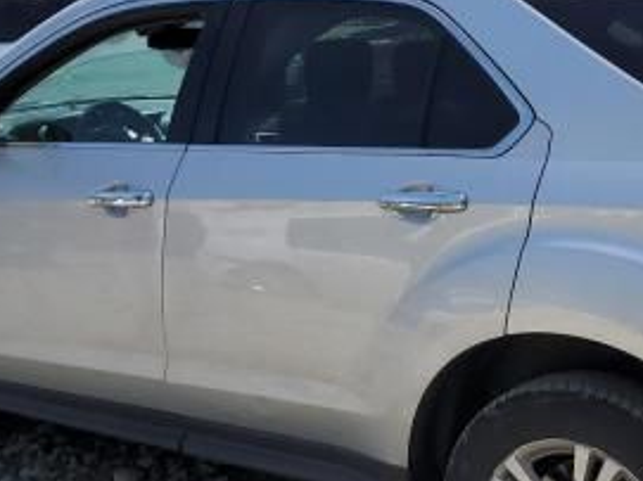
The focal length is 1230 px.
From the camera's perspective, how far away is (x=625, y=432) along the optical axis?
2888 mm

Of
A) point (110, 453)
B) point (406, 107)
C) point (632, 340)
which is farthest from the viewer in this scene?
point (110, 453)

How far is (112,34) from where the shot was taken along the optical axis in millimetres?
4199

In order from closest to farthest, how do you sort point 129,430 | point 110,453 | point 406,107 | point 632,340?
1. point 632,340
2. point 406,107
3. point 129,430
4. point 110,453

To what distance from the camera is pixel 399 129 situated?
339 cm

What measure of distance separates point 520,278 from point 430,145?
19.1 inches

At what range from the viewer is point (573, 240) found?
296 centimetres

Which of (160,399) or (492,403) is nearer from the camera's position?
(492,403)

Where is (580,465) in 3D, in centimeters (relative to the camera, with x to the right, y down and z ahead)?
(65, 56, 301)

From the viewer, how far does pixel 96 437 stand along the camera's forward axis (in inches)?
195

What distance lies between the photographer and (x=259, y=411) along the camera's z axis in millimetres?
3660

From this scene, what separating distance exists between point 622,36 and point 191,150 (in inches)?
54.2

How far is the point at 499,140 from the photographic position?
317cm

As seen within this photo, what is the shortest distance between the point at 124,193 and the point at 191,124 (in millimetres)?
298

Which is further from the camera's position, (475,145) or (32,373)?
(32,373)

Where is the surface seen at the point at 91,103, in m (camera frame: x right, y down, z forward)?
(-0.77, -0.46, 4.29)

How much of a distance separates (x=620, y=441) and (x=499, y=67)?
3.34 feet

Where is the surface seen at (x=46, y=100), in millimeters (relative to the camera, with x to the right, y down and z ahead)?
(-937, -474, 4349)

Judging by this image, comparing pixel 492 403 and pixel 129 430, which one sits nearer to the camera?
pixel 492 403

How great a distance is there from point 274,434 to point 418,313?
71cm

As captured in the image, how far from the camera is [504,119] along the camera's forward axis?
318 cm

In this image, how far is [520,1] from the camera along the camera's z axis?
10.7ft

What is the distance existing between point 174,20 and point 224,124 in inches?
18.2
